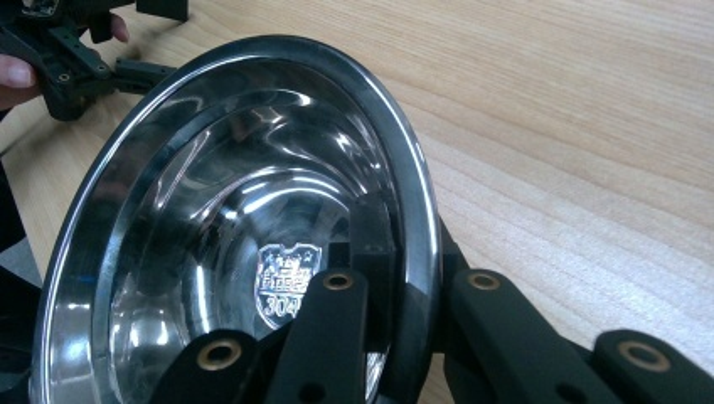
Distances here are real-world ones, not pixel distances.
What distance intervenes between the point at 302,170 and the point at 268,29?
156 millimetres

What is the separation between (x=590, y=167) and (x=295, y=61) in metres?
0.113

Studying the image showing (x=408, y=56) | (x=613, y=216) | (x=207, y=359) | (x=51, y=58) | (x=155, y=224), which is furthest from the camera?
(x=51, y=58)

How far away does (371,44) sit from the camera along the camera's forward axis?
21.4 cm

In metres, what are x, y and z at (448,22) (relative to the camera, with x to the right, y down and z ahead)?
(0.050, -0.097, 0.197)

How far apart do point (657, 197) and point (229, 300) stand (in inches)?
6.71

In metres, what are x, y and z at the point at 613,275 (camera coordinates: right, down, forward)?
(0.085, 0.024, 0.119)

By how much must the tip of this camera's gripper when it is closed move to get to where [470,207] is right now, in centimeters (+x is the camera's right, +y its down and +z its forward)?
(3.8, -0.4, 3.6)

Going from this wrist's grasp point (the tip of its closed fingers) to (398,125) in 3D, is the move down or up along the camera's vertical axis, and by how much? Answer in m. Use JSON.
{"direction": "up", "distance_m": 0.025}

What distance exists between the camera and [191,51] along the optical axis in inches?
11.79

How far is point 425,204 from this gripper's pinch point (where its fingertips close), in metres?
0.033

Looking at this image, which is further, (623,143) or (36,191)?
(36,191)

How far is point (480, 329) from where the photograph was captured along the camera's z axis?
6.0 cm

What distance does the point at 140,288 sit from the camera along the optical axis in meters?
0.164

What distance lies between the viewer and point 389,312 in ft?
0.250

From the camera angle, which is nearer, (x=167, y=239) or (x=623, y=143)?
(x=623, y=143)

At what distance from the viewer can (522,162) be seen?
0.485 ft

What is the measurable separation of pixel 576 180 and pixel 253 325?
140 millimetres

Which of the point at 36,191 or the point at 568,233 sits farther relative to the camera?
the point at 36,191

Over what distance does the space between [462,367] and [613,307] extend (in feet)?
0.252

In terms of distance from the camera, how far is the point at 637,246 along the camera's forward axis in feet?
0.394

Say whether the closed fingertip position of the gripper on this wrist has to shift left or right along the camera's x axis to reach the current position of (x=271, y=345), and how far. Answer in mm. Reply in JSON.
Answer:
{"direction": "left", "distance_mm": 24}

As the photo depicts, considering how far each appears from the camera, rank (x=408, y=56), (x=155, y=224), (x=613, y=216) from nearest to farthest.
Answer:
1. (x=613, y=216)
2. (x=155, y=224)
3. (x=408, y=56)

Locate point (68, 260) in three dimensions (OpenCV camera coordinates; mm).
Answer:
(-114, 23, 144)

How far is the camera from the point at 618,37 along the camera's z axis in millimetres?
154

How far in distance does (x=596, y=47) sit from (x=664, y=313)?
111 millimetres

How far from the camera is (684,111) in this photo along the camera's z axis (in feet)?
0.433
